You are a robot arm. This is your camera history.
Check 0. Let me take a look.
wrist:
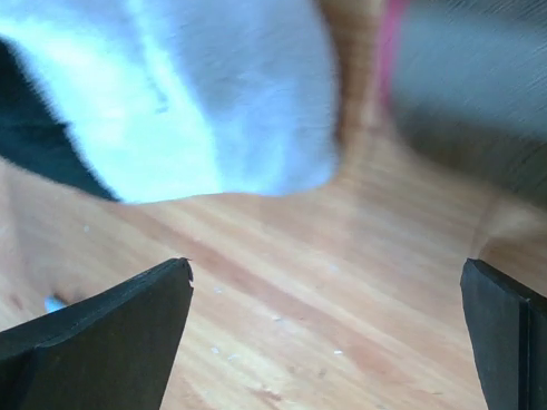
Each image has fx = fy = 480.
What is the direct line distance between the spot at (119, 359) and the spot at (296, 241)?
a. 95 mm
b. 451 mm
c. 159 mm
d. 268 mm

a

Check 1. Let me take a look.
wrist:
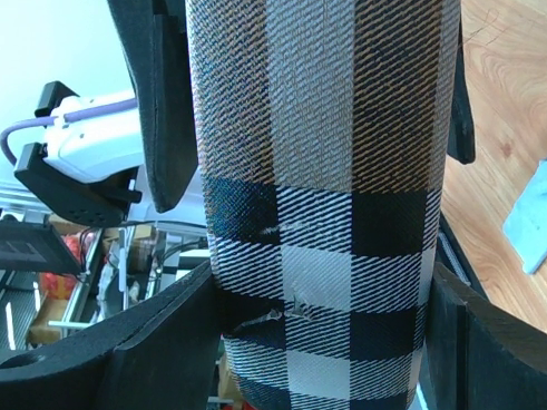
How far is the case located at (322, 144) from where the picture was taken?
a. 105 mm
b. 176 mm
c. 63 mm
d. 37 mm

a

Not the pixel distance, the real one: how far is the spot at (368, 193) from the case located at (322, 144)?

15 mm.

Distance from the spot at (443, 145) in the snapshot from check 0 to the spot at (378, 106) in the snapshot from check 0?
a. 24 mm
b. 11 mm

a

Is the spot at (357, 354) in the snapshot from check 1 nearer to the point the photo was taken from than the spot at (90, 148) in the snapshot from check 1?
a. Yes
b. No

a

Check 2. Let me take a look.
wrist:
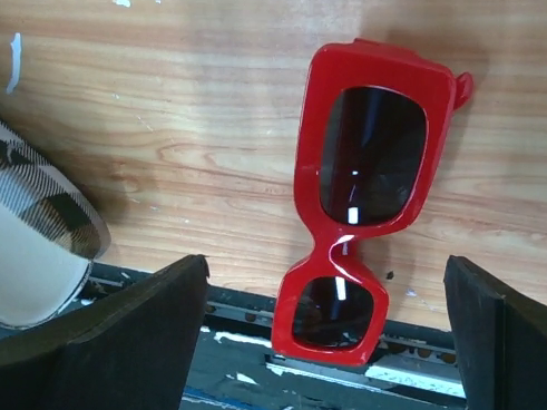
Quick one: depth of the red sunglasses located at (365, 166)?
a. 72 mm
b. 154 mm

b

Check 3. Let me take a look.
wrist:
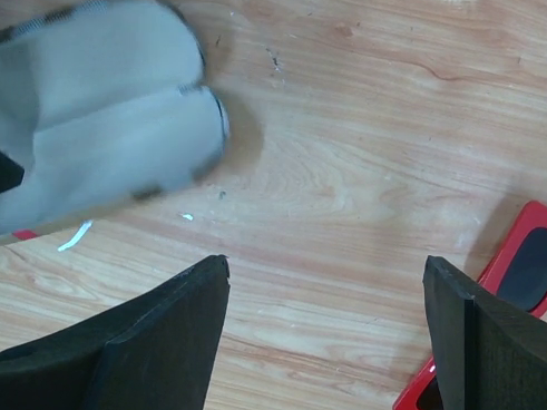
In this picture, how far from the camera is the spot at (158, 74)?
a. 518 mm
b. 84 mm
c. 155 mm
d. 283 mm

d

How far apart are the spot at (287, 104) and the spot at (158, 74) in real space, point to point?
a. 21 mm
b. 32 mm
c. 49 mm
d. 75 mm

d

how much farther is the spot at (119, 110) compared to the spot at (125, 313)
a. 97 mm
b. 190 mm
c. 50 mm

b

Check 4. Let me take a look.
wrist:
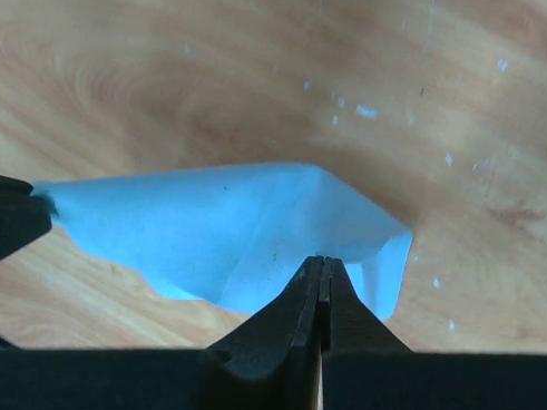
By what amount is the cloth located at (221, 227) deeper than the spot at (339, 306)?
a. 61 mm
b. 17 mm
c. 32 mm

a

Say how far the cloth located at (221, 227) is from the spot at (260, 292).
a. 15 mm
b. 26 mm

b

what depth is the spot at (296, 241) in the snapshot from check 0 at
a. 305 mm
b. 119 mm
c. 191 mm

c

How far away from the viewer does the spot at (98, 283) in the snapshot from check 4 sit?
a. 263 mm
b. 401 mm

a

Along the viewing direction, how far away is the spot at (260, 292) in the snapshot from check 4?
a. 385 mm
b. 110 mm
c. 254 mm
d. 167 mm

d

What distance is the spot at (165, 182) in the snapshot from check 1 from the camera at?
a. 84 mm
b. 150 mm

b

